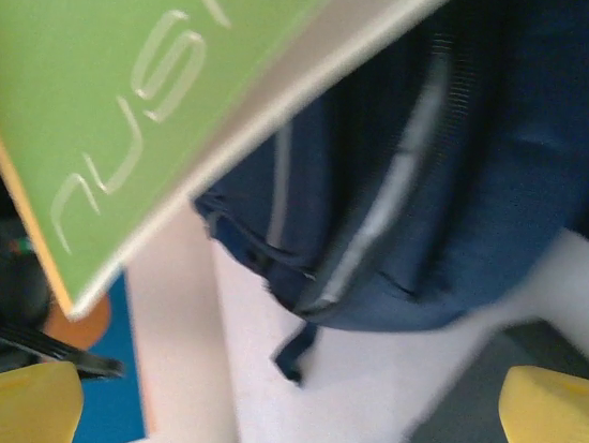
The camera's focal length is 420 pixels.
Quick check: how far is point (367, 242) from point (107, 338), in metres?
0.581 m.
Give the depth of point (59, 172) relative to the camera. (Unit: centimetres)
10.3 cm.
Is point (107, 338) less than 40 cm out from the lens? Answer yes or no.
No.
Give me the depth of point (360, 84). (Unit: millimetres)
192 mm.
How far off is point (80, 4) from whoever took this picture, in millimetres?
91 mm.
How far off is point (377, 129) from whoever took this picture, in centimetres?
18.9 cm.
